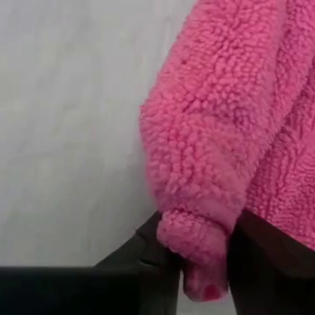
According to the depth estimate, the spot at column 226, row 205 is 79 mm from the camera.
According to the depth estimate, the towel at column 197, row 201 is 77 mm from the camera.
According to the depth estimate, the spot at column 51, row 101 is 117 mm from the camera.
